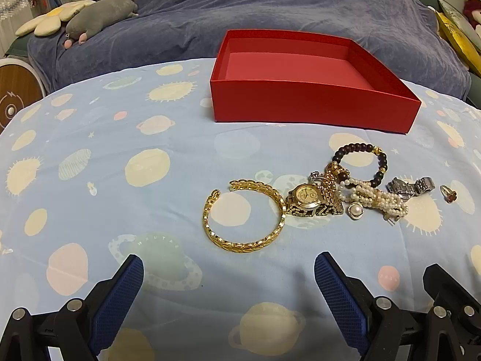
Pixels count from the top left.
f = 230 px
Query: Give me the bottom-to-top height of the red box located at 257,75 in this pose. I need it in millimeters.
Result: Around 50 mm
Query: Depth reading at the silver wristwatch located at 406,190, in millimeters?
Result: Around 160 mm
